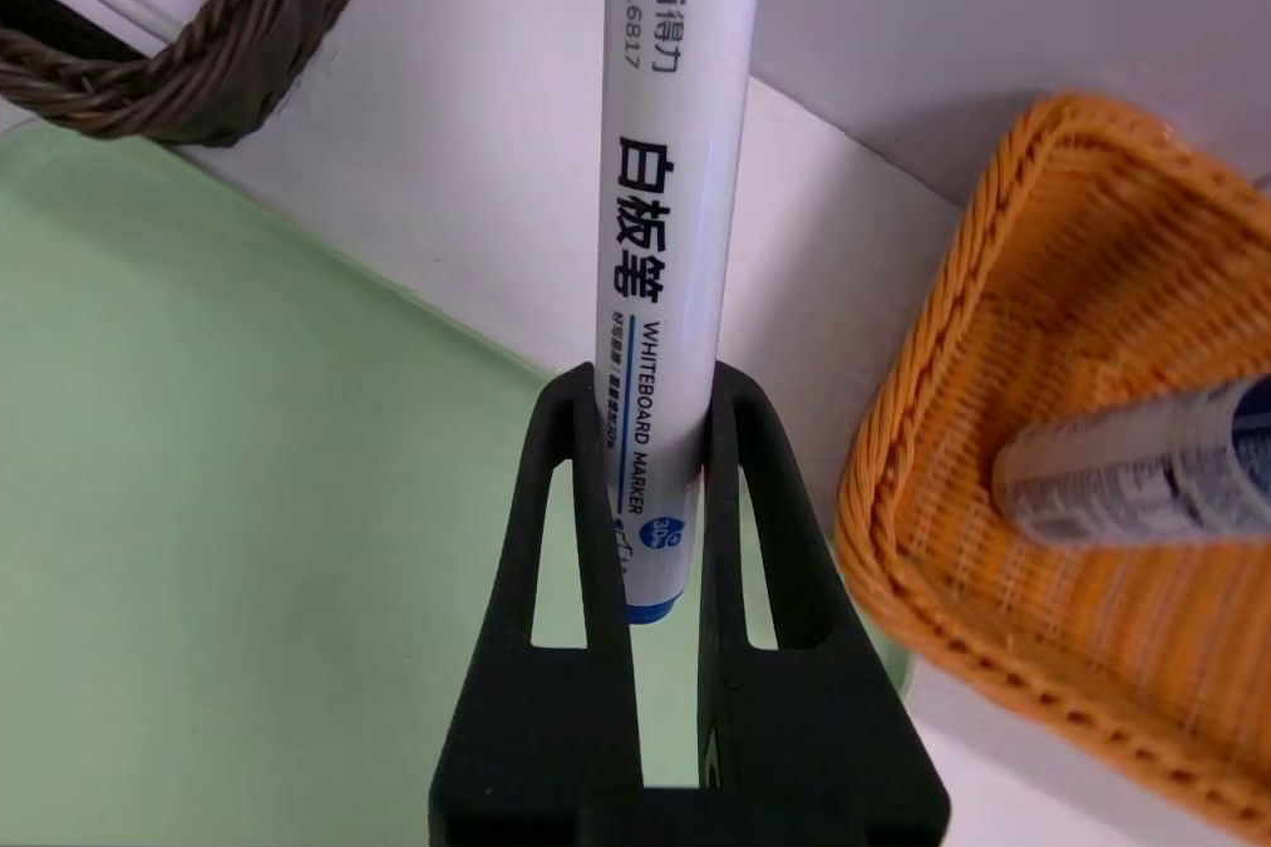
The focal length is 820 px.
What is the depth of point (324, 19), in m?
0.311
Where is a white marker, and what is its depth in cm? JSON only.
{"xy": [678, 42], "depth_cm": 8.1}
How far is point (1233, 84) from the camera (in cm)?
25.5
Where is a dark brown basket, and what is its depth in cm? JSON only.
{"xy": [197, 94], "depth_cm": 20.8}
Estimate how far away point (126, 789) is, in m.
0.262
